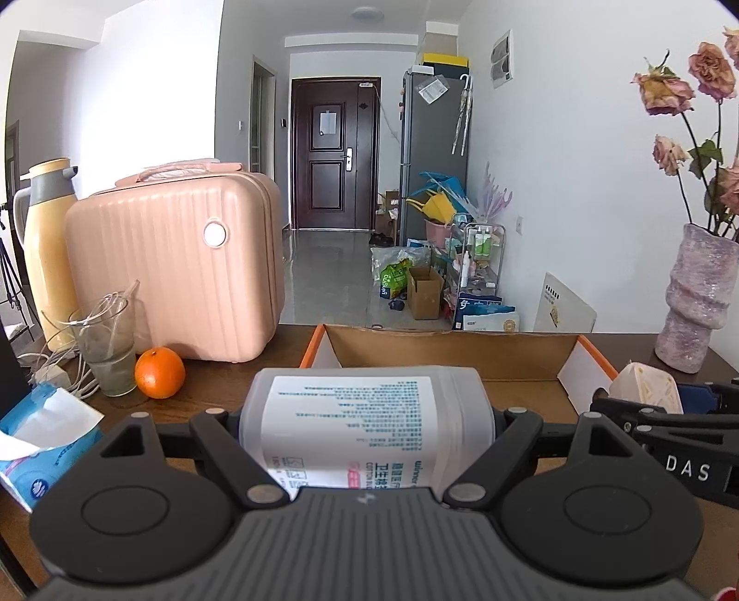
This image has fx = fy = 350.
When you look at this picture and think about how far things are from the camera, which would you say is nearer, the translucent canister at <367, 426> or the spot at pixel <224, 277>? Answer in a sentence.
The translucent canister at <367, 426> is closer.
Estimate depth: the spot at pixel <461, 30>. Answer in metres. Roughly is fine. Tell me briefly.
2.4 meters from the camera.
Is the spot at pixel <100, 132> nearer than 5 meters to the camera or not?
Yes.
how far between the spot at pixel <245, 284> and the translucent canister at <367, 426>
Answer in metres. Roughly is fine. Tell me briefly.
Roughly 0.3 meters.
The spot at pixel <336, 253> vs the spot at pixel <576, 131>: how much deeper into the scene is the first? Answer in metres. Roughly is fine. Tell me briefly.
by 2.6 meters
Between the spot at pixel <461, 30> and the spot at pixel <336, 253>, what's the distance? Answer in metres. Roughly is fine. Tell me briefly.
Best guess: 2.7 meters.
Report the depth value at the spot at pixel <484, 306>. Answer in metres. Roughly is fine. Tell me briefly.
1.8 meters or so.
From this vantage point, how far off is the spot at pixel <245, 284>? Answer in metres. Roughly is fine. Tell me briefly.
About 0.4 meters from the camera.
